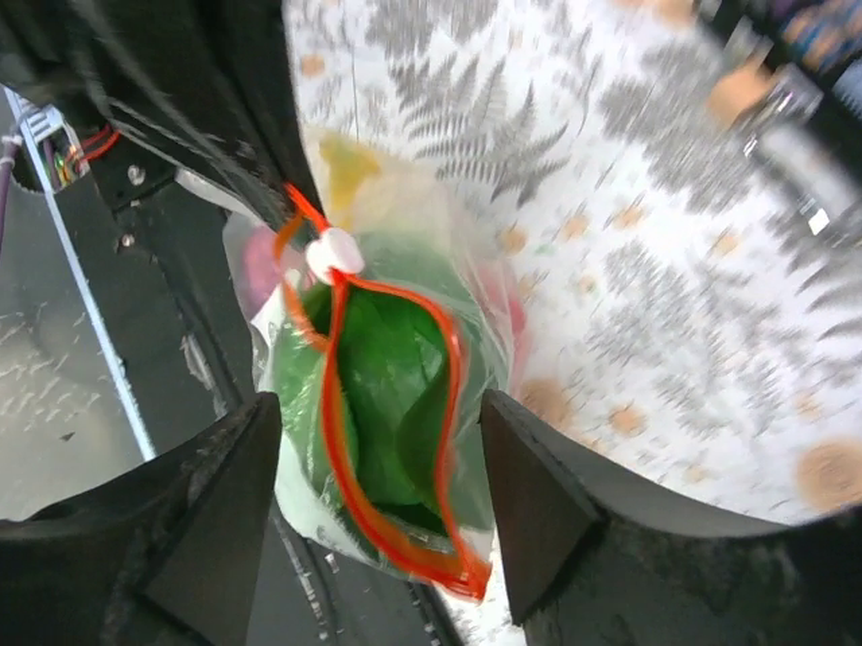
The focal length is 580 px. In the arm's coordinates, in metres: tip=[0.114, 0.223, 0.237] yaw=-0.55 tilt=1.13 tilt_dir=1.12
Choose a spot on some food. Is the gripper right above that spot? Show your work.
Food: pixel (387, 382)
Where the gripper would land: (397, 410)
Error right in the image: about -0.002 m
Error up in the image: about 0.008 m
Image right, in the arm's axes = (cos(yaw), sin(yaw)) = (cos(-0.55), sin(-0.55)) = (0.853, -0.523)
Image up, in the arm's axes = (-sin(yaw), cos(yaw)) = (0.523, 0.853)
Move = error right * image right + error up * image up = -0.002 * (0.853, -0.523) + 0.008 * (0.523, 0.853) = (0.002, 0.008) m
Target = tip + move = (0.114, 0.223) + (0.002, 0.008) = (0.116, 0.231) m
Length of the move = sqrt(0.002^2 + 0.008^2) = 0.008 m
Lined up (within 0.02 m)? 0.008 < 0.02, so yes
